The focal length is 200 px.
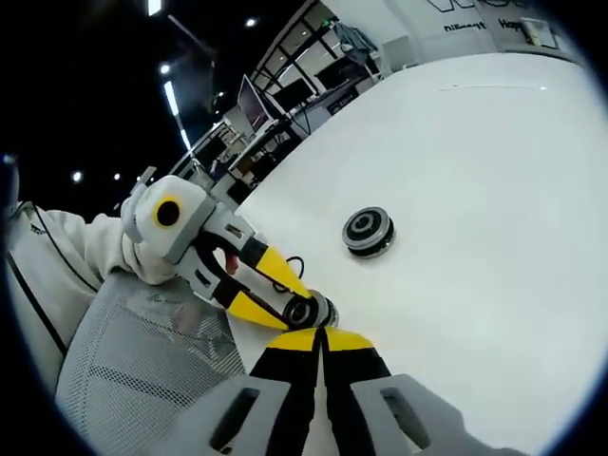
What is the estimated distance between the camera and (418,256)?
12.6 cm

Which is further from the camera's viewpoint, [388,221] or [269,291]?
[269,291]

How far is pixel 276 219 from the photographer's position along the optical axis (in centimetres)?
32.5

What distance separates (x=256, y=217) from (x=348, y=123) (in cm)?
34.4

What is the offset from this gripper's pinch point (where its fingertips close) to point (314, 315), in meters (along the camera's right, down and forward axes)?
(-0.003, -0.006, 0.003)

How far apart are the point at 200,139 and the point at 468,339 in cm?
645.2

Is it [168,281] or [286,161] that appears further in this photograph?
[286,161]

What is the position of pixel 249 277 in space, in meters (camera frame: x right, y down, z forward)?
(-0.087, 0.060, 0.259)

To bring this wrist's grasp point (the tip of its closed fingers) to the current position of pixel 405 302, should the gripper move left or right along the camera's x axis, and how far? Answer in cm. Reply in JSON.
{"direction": "right", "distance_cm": 5.4}

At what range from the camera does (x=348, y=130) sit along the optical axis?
0.427 metres

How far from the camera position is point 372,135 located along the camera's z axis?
318 millimetres

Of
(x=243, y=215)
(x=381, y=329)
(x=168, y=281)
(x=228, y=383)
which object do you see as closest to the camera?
(x=228, y=383)

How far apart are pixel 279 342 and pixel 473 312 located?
0.105 meters

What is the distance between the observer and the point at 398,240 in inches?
5.83

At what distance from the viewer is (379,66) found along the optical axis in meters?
1.699

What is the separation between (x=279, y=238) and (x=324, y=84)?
3760 mm

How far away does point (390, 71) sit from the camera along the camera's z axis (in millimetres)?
1663

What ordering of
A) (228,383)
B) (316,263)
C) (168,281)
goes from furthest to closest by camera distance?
1. (168,281)
2. (316,263)
3. (228,383)

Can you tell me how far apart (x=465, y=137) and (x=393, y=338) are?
0.224 m

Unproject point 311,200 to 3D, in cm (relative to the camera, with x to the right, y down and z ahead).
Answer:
(-0.3, -4.8, 29.1)

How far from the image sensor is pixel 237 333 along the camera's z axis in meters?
0.197

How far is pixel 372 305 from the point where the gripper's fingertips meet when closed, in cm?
3.9

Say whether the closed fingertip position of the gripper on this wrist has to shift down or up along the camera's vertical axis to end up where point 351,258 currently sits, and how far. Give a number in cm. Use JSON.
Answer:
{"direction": "up", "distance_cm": 4.0}

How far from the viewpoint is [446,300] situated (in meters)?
0.095

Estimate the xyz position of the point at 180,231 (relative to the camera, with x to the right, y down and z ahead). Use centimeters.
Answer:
(-12.1, -0.2, 15.6)

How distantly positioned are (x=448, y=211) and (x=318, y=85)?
4.438 metres

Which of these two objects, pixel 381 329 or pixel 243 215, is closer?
pixel 381 329
